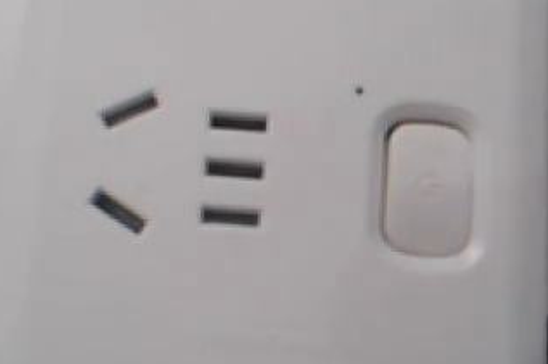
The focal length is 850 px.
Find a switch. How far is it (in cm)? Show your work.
Location: (427, 171)
Edges: (426, 256), (430, 123)
Apparent span = √((430 - 426)² + (256 - 123)²) = 133 px
Actual span ≈ 1.7 cm
Depth = focal length · actual span / apparent span = 850 · 1.7 / 133 = 10.9 cm
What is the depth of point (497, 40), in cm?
11.5
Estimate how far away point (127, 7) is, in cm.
11.3
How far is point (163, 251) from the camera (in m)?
0.105
